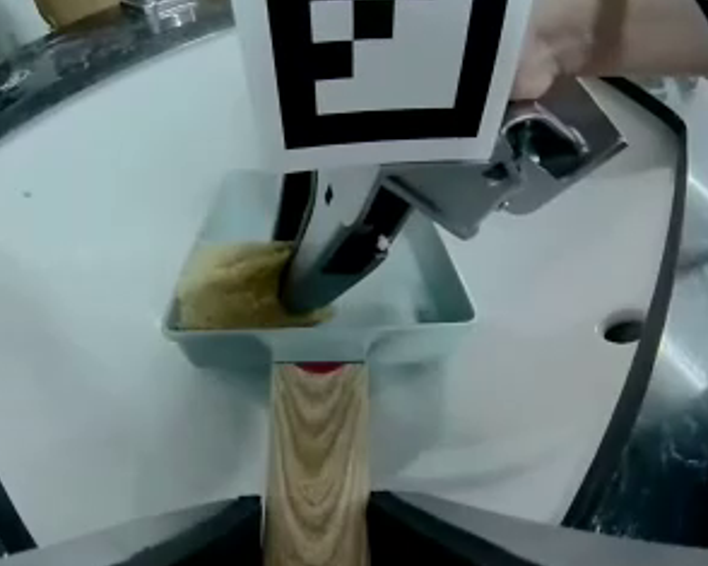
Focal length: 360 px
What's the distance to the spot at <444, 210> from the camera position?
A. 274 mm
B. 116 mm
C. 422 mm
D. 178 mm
B.

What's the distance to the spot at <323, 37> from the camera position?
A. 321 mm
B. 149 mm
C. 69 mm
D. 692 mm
C.

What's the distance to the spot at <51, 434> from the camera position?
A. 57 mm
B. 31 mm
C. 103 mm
C.

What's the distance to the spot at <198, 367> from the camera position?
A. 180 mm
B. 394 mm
A.

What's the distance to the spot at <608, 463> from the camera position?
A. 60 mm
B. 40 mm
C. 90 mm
C.

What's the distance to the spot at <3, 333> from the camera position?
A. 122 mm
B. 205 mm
A.

